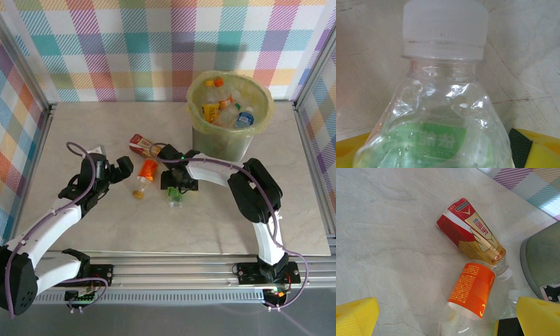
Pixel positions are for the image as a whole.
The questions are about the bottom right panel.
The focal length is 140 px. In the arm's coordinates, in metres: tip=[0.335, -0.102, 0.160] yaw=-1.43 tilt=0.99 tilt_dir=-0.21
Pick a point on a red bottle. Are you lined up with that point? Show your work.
Red bottle: at (470, 231)
Where the gripper would land if lowered straight down: (402, 311)
Gap right in the image ≈ 0.087 m
Gap up in the image ≈ 0.131 m
Image right, in the arm's axes = (cos(yaw), sin(yaw)) = (cos(-1.43), sin(-1.43)) = (0.140, -0.990)
Image up, in the arm's axes = (-sin(yaw), cos(yaw)) = (0.990, 0.140)
Move = gap right · image right + gap up · image up = 0.087 · (0.140, -0.990) + 0.131 · (0.990, 0.140) = (0.142, -0.068) m
Target = tip + move = (0.335, -0.102) + (0.142, -0.068) = (0.477, -0.170) m
Distance to move = √(0.142² + (-0.068)²) = 0.157 m
Lined up (within 0.02 m)? 0.157 ≥ 0.02, so no
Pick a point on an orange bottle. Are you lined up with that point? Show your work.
Orange bottle: at (470, 288)
Where the gripper would land if lowered straight down: (402, 311)
Gap right in the image ≈ 0.086 m
Gap up in the image ≈ 0.032 m
Image right, in the arm's axes = (cos(yaw), sin(yaw)) = (cos(-1.43), sin(-1.43)) = (0.140, -0.990)
Image up, in the arm's axes = (-sin(yaw), cos(yaw)) = (0.990, 0.140)
Move = gap right · image right + gap up · image up = 0.086 · (0.140, -0.990) + 0.032 · (0.990, 0.140) = (0.044, -0.081) m
Target = tip + move = (0.335, -0.102) + (0.044, -0.081) = (0.379, -0.183) m
Distance to move = √(0.044² + (-0.081)²) = 0.092 m
Lined up (within 0.02 m)? 0.092 ≥ 0.02, so no
